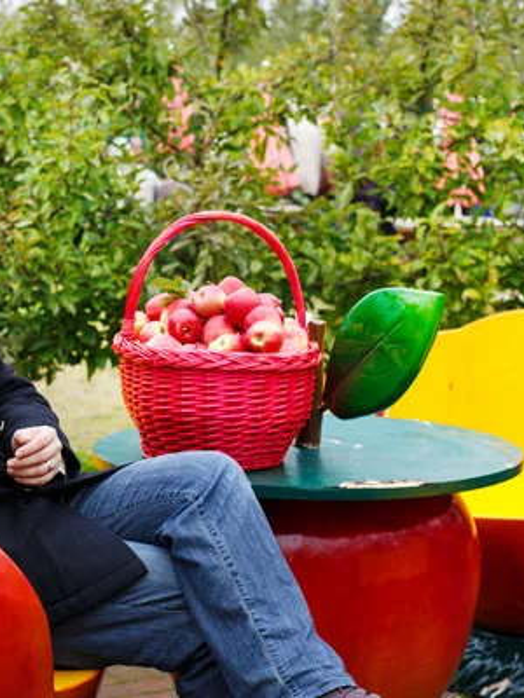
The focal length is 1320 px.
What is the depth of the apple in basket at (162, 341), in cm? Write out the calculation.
Endpoints: (145, 343), (182, 344)
True size ≈ 8.3 cm
Size in the image = √((182 − 145)² + (344 − 343)²) = 37 px
Depth = focal length × true size / size in the image = 1320 × 8.3 / 37 = 296.1 cm
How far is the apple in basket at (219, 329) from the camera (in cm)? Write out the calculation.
Endpoints: (202, 341), (235, 327)
True size ≈ 8.2 cm
Size in the image = √((235 − 202)² + (341 − 327)²) = 36 px
Depth = focal length × true size / size in the image = 1320 × 8.2 / 36 = 300.7 cm
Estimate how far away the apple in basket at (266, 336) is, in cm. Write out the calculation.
Endpoints: (243, 336), (284, 336)
True size ≈ 8.9 cm
Size in the image = 284 − 243 = 41 px
Depth = focal length × true size / size in the image = 1320 × 8.9 / 41 = 286.5 cm
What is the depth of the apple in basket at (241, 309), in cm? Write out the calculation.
Endpoints: (253, 290), (228, 320)
True size ≈ 8.9 cm
Size in the image = √((253 − 228)² + (320 − 290)²) = 39 px
Depth = focal length × true size / size in the image = 1320 × 8.9 / 39 = 301.2 cm
